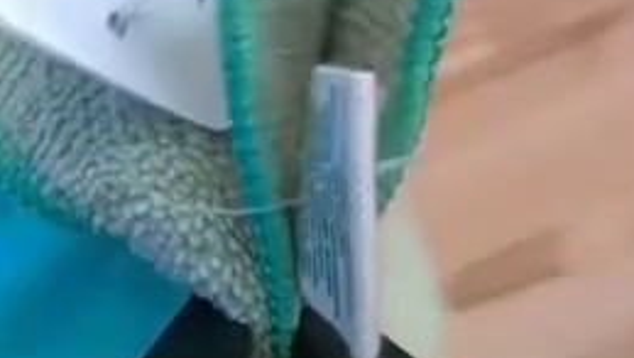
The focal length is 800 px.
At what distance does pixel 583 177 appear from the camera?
0.417 m

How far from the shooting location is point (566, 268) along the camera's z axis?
0.431 m

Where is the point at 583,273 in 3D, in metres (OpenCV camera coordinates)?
(0.136, 0.049, 0.436)

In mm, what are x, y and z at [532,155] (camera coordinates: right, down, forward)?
(101, -11, 399)

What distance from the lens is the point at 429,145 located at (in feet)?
1.224

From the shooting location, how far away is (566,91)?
15.62 inches

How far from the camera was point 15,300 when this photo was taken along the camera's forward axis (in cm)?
24.2

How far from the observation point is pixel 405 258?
38.5 centimetres

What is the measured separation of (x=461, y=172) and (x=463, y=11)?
7.5cm

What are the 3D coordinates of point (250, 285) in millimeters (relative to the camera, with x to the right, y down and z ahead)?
(-9, 14, 101)

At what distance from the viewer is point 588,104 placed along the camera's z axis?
1.327 feet

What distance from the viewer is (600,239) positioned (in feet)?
1.423

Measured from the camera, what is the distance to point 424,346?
15.96 inches
